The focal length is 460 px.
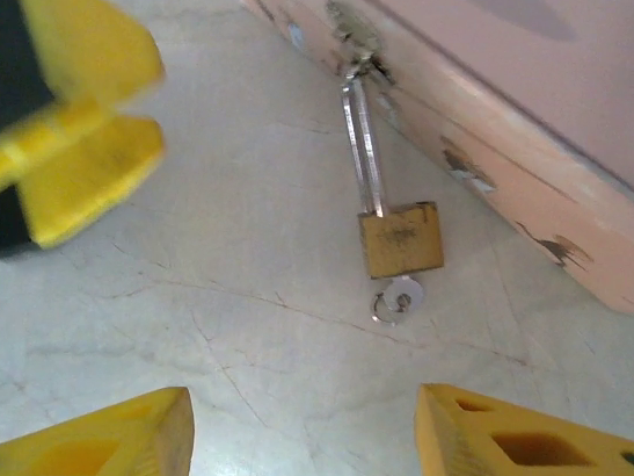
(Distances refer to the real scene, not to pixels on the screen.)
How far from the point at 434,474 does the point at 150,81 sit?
11.1cm

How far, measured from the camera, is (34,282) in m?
0.23

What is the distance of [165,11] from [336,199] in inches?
5.82

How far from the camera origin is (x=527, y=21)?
0.11 metres

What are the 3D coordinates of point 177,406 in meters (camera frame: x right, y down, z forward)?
(-0.026, 0.031, 0.083)

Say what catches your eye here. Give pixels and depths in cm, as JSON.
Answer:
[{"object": "tabletop", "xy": [220, 344], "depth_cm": 20.3}, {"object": "pink box", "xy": [532, 134], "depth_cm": 10.7}, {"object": "padlock", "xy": [401, 239], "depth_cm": 17.4}]

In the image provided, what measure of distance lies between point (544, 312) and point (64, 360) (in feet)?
0.72

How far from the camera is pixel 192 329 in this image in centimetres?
20.8

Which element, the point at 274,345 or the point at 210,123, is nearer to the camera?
the point at 274,345

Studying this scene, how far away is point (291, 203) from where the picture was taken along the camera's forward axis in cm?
20.7

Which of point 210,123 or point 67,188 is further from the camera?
point 210,123

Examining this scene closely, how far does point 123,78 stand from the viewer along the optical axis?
0.354 feet

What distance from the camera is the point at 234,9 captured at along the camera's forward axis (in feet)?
0.77

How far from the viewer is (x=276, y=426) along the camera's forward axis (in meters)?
0.19

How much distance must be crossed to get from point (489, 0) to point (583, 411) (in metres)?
0.14

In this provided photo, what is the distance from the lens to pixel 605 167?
0.10m

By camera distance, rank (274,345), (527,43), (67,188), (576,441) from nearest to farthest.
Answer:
(576,441) → (527,43) → (67,188) → (274,345)

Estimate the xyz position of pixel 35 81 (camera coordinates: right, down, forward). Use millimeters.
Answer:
(-58, -32, 91)
